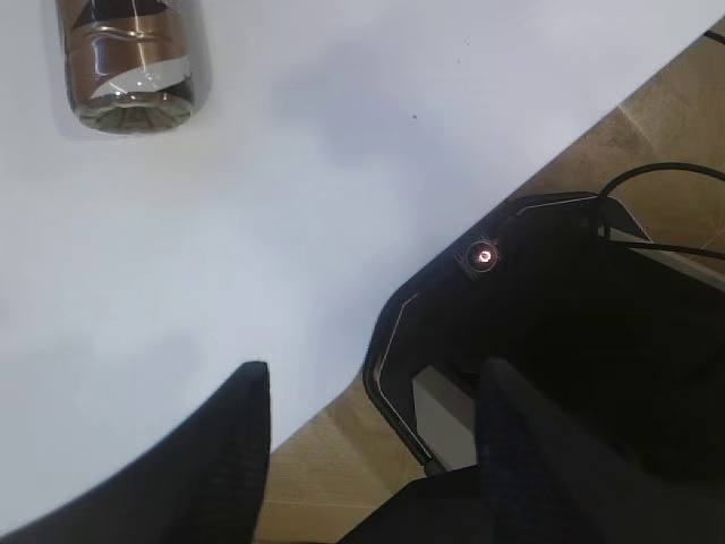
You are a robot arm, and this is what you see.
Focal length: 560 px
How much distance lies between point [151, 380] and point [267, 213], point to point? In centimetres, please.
approx. 11.3 cm

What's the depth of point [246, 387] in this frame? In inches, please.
approx. 4.0 in

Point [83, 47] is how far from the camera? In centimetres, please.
approx. 25.6 cm

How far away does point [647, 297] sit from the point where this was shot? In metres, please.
approx. 0.593 m

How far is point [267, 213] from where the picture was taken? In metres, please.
approx. 0.318 m

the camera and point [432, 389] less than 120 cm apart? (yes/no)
yes

